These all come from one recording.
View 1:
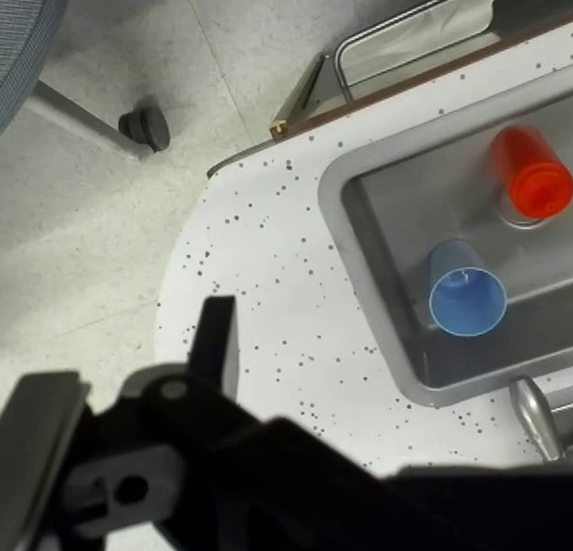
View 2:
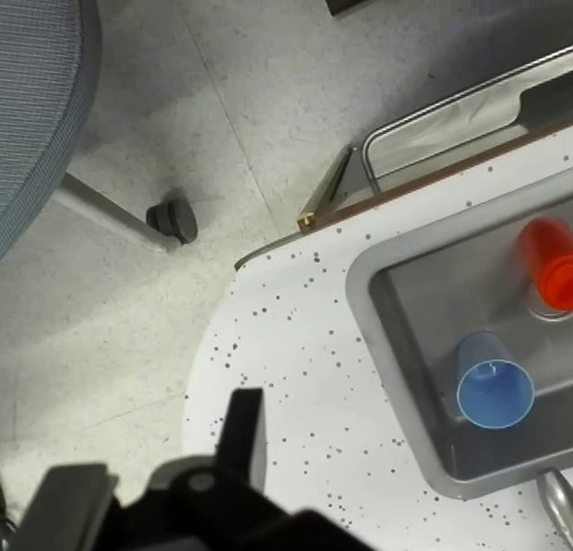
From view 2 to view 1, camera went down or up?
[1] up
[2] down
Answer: 2
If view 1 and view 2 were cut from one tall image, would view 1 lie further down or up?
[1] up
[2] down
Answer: 2
